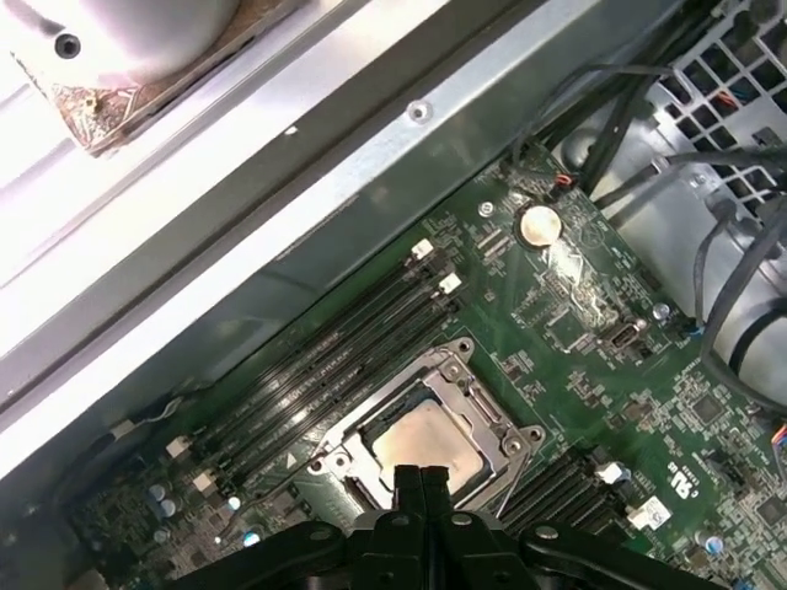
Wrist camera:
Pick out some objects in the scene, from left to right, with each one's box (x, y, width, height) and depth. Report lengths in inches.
1. green motherboard: [69, 148, 718, 442]; 9.6 in
2. silver metal device: [310, 338, 236, 171]; 9.2 in
3. black cable: [512, 64, 162, 98]; 8.9 in
4. black cable: [539, 0, 177, 150]; 10.2 in
5. black cable: [579, 0, 138, 194]; 8.8 in
6. black cable: [594, 145, 193, 65]; 8.3 in
7. black cable: [694, 200, 43, 129]; 10.0 in
8. black cable: [701, 200, 86, 217]; 7.5 in
9. black cable: [728, 299, 59, 76]; 9.7 in

